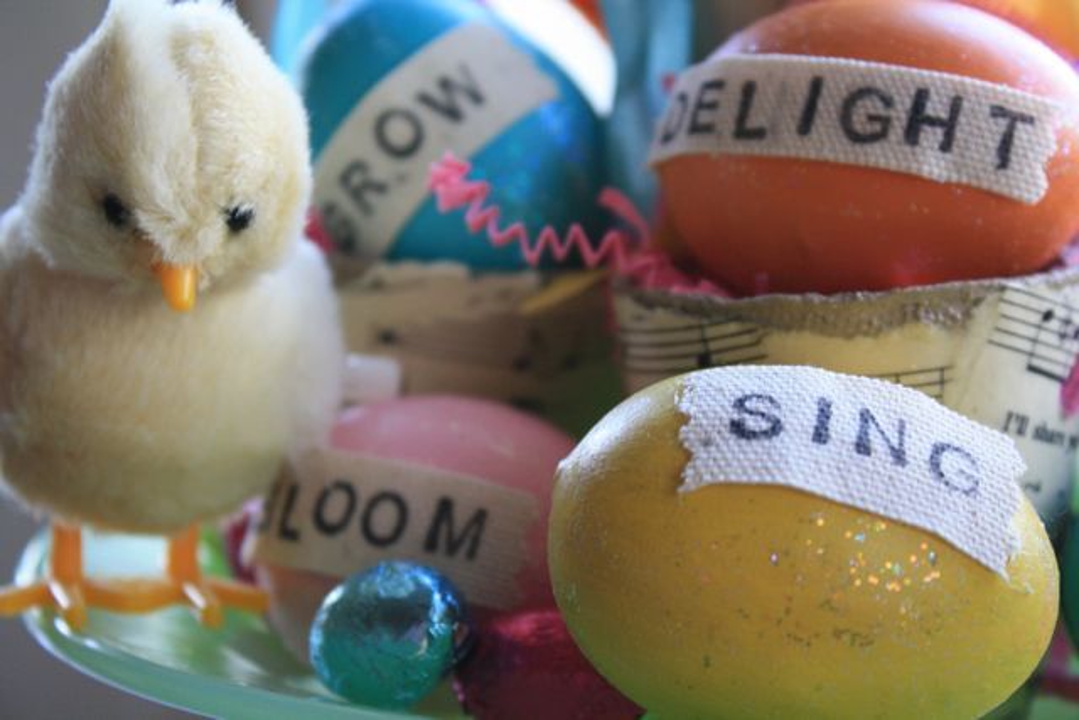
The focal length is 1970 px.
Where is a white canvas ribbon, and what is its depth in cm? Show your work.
Location: (862, 118)
Endpoints: (670, 102), (1054, 139)
Size in the image = √((1054 - 670)² + (139 - 102)²) = 386 px
Real size ≈ 4.7 cm
Distance = focal length × real size / size in the image = 1970 × 4.7 / 386 = 24.0 cm
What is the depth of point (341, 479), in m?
0.266
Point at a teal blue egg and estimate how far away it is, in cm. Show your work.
Location: (388, 634)
Endpoints: (317, 673), (459, 596)
Size in the image = √((459 - 317)² + (673 - 596)²) = 162 px
Real size ≈ 1.9 cm
Distance = focal length × real size / size in the image = 1970 × 1.9 / 162 = 23.1 cm
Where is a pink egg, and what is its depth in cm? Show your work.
Location: (452, 461)
Endpoints: (257, 575), (574, 444)
Size in the image = √((574 - 257)² + (575 - 444)²) = 343 px
Real size ≈ 4.7 cm
Distance = focal length × real size / size in the image = 1970 × 4.7 / 343 = 27.0 cm
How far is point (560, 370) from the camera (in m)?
0.305
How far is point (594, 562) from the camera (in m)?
0.216
